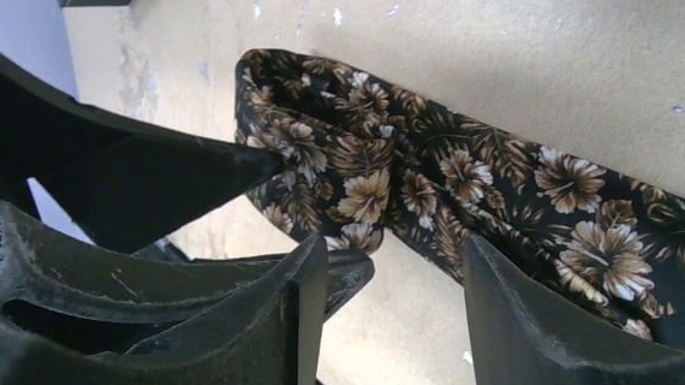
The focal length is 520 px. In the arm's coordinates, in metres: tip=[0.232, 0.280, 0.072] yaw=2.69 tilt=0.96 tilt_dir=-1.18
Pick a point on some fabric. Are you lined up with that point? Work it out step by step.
Fabric: pixel (399, 166)
Spot straight below the gripper: (515, 200)
Error right in the picture ~ -0.053 m
Error up in the picture ~ 0.003 m
Picture right, in the arm's axes = (cos(yaw), sin(yaw)) = (cos(2.69), sin(2.69)) = (-0.900, 0.436)
Picture up, in the arm's axes = (-sin(yaw), cos(yaw)) = (-0.436, -0.900)
Move = error right * picture right + error up * picture up = -0.053 * (-0.900, 0.436) + 0.003 * (-0.436, -0.900) = (0.046, -0.026) m
New position = tip + move = (0.232, 0.280) + (0.046, -0.026) = (0.278, 0.254) m
Length of the move = sqrt(0.046**2 + (-0.026)**2) = 0.053 m
Lined up (within 0.02 m)? 0.053 >= 0.02, so no
